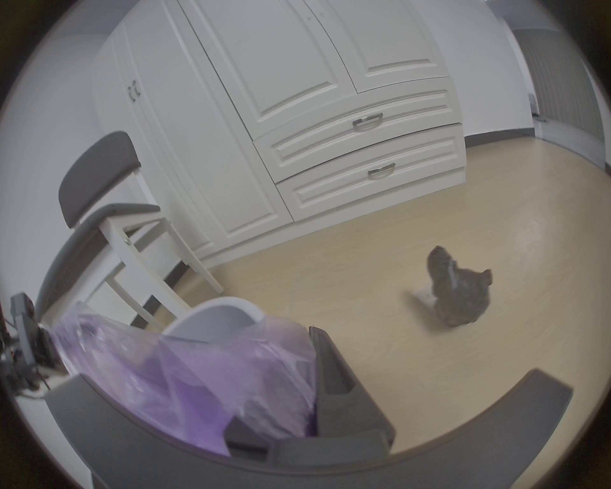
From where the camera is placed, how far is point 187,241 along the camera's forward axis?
827 millimetres

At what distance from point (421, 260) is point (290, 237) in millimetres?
552

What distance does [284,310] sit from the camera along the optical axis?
448 millimetres

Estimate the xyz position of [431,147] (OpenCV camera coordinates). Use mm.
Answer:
(474, -370, 470)

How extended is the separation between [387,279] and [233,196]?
65.7 centimetres

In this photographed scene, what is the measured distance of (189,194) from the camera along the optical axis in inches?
25.90

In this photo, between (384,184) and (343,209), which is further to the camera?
(343,209)

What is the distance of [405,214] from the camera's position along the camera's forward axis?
0.559 meters

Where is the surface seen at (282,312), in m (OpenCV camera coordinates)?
(-0.067, 0.188, 0.447)

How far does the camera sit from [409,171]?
53.5 centimetres

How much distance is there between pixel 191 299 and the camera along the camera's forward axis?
2.372ft

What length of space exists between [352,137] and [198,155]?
61.1 cm

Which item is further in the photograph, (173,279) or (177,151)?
(173,279)

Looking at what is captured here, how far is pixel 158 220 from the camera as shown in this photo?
414 mm

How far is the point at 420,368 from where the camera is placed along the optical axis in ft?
0.663

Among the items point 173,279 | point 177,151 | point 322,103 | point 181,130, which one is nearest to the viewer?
point 322,103

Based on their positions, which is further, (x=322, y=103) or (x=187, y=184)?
(x=187, y=184)

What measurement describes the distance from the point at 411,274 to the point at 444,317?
0.163 metres

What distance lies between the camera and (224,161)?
22.52 inches

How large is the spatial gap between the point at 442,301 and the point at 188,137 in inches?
36.19

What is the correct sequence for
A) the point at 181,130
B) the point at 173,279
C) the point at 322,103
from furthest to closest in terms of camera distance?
the point at 173,279 → the point at 181,130 → the point at 322,103

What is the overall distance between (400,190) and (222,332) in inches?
28.52

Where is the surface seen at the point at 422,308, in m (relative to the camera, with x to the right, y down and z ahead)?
(0.241, 0.129, 0.284)
